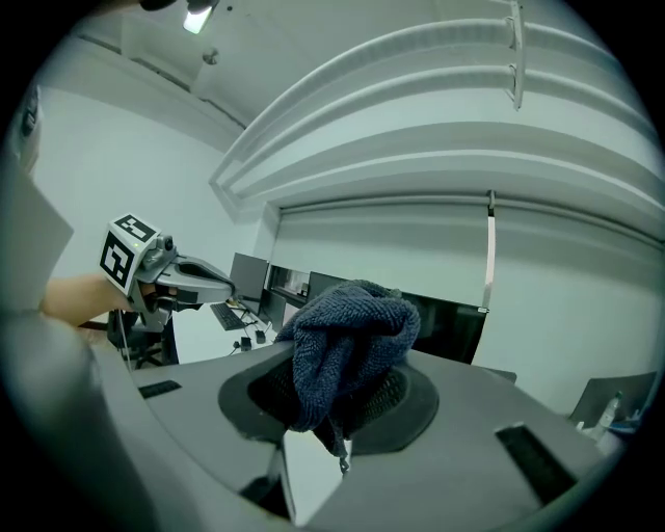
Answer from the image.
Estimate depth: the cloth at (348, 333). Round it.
around 0.07 m
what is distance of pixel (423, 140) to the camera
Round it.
around 0.65 m
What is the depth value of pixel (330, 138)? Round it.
around 0.91 m
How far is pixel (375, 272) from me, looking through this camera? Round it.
around 0.95 m
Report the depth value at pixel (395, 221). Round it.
around 0.94 m
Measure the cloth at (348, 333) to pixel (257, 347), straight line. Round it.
around 0.84 m
